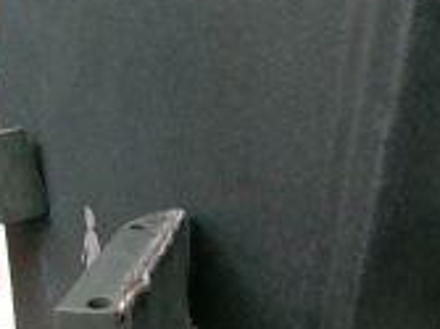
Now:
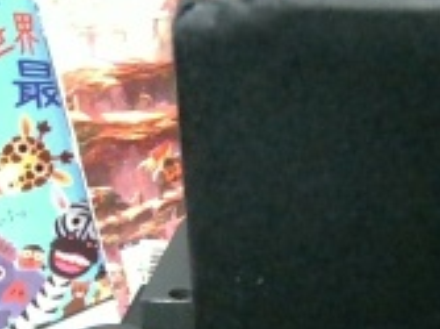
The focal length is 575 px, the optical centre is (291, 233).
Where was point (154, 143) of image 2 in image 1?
out of view
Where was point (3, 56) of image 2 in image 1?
out of view
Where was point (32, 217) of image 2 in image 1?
hidden
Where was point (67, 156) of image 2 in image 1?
hidden
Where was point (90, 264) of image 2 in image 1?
hidden
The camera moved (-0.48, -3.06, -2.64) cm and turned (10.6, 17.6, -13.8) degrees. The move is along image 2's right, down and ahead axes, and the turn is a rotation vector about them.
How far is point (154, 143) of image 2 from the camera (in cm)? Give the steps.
Match in image 1: out of view, so can't triangulate
Depth ≈ 32.2 cm
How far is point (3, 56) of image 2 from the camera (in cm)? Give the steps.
Match in image 1: out of view, so can't triangulate
Depth ≈ 31.2 cm
